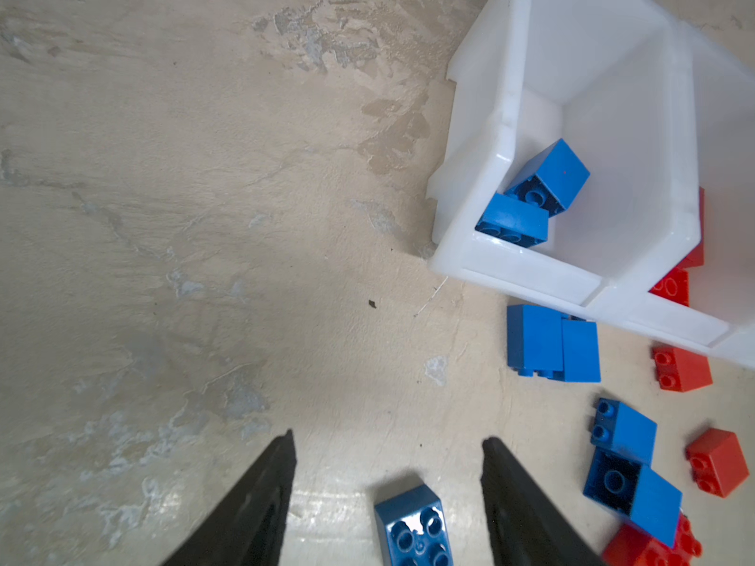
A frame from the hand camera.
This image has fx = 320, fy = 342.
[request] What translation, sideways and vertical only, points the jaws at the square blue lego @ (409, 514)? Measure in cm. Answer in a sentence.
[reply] You'd go 1.0 cm to the right and 8.1 cm down.
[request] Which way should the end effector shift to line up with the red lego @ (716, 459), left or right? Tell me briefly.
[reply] Confirmed: right.
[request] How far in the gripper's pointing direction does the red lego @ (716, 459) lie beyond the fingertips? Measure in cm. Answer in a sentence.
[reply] That'd be 9.2 cm.
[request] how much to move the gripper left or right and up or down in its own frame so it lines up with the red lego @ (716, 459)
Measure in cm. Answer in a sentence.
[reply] In the tool frame, pointing the fingers straight at the red lego @ (716, 459) calls for a shift of 24.6 cm to the right and 13.4 cm down.
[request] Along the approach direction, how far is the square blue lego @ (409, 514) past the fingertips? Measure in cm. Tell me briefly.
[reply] 3.0 cm or so.
